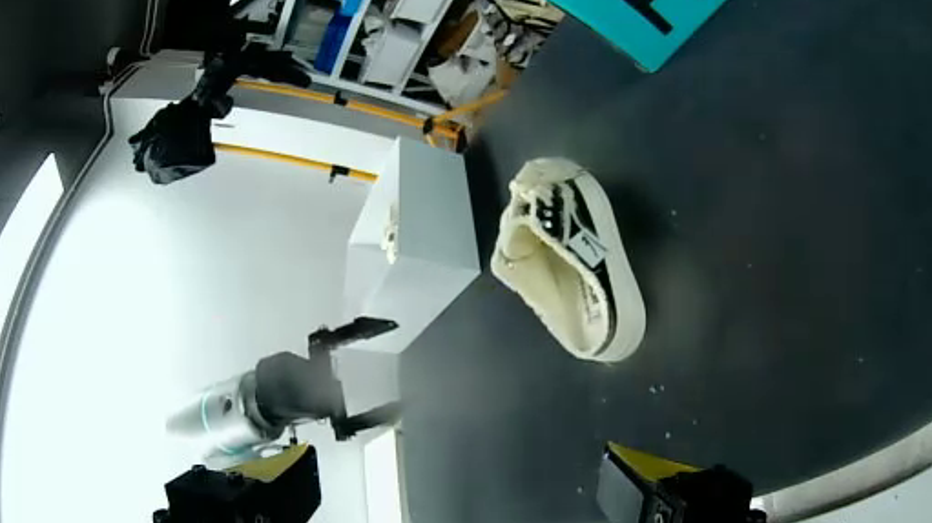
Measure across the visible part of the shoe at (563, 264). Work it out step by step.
Actual size ≈ 11.8 cm
Opposite edges: (506, 284), (620, 245)
Size in the image = √((620 − 506)² + (284 − 245)²) = 120 px
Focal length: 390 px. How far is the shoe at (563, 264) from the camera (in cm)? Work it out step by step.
Depth = focal length × actual size / size in the image = 390 × 11.8 / 120 = 38.4 cm
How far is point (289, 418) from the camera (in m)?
0.392
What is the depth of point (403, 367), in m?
0.864
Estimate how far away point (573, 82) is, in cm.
44.6
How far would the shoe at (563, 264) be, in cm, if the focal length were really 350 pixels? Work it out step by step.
Depth = focal length × actual size / size in the image = 350 × 11.8 / 120 = 34.4 cm
